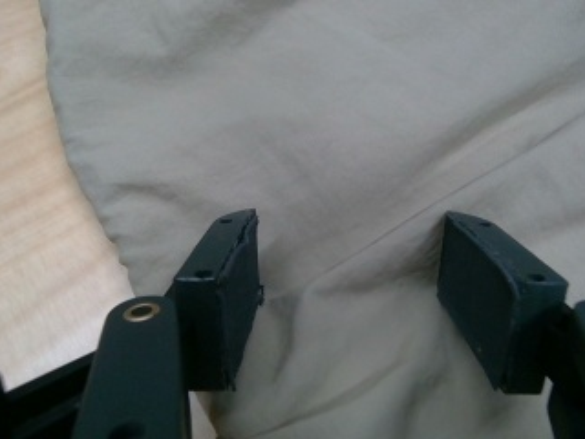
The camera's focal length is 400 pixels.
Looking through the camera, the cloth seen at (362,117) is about 117 mm away.
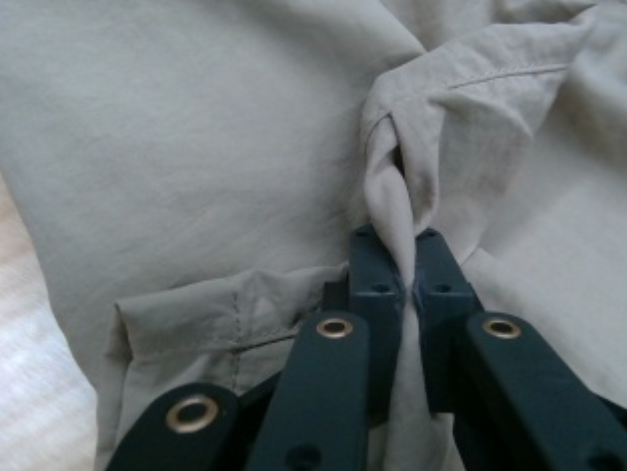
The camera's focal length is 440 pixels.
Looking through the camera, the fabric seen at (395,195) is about 95 mm away.
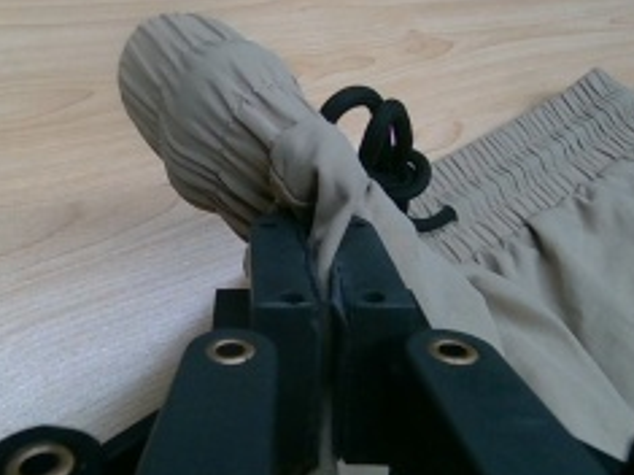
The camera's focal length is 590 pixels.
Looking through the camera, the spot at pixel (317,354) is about 81 mm away.
